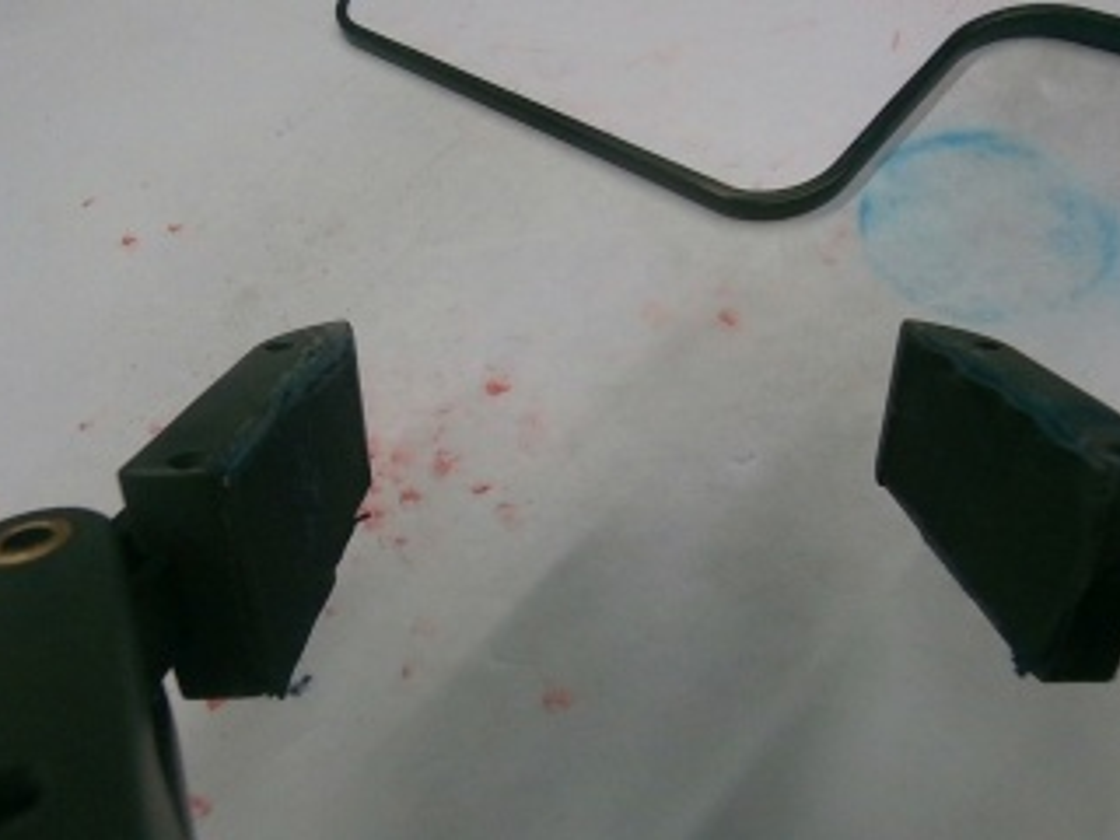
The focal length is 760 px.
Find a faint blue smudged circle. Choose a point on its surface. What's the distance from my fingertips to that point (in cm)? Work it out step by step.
Where the fingertips would meet: pixel (618, 387), depth ≈ 10.8 cm
Faint blue smudged circle: pixel (988, 239), depth ≈ 14.3 cm
Forward = object depth − fingertip depth = 14.3 − 10.8 = 3.5 cm
Right of the fingertips ≈ 7.2 cm
Down from the fingertips ≈ -3.0 cm
Total distance = √(forward² + right² + down²) = √(3.5² + 7.2² + (-3.0)²) = 8.5 cm
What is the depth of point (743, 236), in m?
0.153
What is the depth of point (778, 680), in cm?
11.0
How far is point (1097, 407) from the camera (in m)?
0.080
